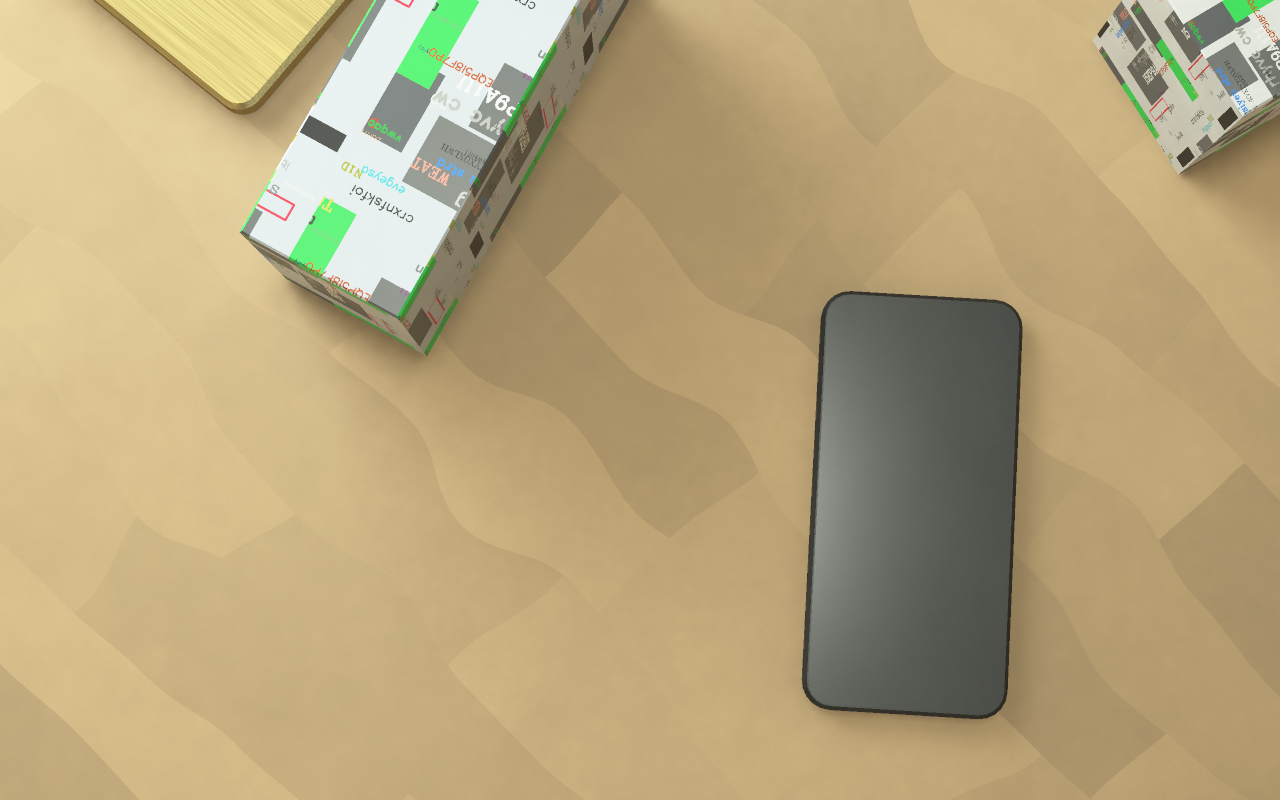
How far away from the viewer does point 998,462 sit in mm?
812

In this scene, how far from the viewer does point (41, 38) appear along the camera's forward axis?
84.1 centimetres

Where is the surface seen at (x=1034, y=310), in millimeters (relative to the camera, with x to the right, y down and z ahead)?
(153, -35, 827)

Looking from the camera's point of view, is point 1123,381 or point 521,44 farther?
point 1123,381

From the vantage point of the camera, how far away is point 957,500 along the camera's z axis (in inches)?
31.89

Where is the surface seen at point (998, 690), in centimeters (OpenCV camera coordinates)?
(13.5, 11.0, 80.2)

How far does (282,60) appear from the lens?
2.715ft

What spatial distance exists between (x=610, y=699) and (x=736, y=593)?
0.206 feet

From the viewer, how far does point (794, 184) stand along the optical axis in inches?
32.79

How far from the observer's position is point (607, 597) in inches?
32.07

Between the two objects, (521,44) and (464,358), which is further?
(464,358)

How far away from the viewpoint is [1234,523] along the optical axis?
0.82 m

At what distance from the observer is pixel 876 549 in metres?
0.81

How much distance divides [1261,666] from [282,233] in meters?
0.40

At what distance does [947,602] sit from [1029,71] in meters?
0.21

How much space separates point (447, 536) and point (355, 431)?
54mm
